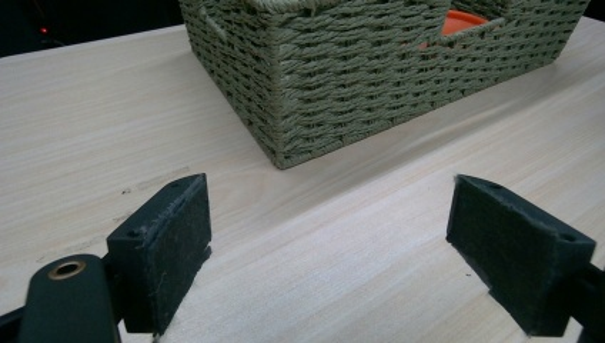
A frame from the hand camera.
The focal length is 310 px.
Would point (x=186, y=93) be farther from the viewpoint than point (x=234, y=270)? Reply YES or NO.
YES.

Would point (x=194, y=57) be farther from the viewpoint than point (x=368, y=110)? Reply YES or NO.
YES.

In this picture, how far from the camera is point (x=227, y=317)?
About 16.8 centimeters.

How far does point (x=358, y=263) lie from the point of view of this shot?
About 19.1 centimeters.

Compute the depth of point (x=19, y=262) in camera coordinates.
About 19.2 centimeters.

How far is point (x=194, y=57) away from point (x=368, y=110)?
About 24.3 centimeters.

